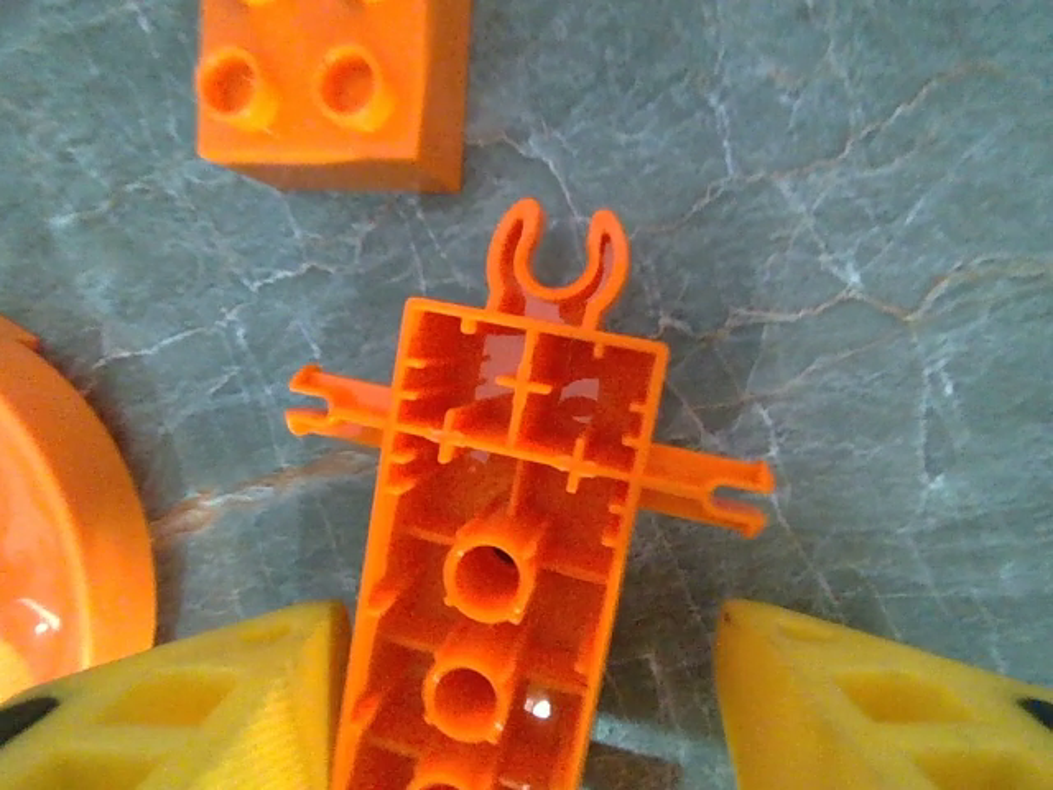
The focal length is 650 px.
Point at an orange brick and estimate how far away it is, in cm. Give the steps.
Position in the image: (326, 94)
Endpoints: (198, 95), (464, 95)
Apparent size = 464 − 198 = 266 px
True size ≈ 3.5 cm
Distance = focal length × true size / apparent size = 650 × 3.5 / 266 = 8.6 cm
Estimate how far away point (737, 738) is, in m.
0.087
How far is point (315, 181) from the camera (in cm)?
9.6
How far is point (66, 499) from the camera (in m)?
0.096
